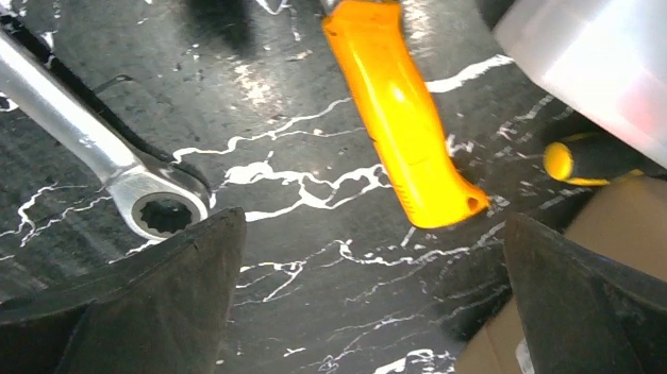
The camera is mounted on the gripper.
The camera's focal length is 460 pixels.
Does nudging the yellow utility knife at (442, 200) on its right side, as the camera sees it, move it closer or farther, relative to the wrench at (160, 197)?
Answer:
Closer
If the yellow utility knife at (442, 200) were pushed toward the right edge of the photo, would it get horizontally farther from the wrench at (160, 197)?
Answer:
Yes
